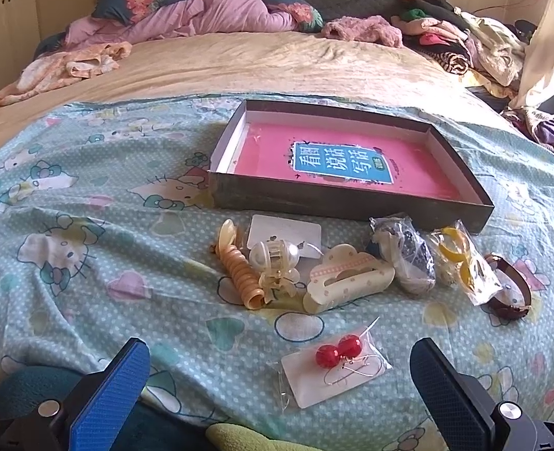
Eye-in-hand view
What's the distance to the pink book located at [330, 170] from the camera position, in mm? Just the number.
373
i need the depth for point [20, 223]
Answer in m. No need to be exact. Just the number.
0.27
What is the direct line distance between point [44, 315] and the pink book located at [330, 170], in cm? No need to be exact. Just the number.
34
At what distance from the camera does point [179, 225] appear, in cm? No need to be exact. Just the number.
29
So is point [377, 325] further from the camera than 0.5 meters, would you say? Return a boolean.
False
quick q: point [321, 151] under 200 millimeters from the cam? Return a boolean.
False
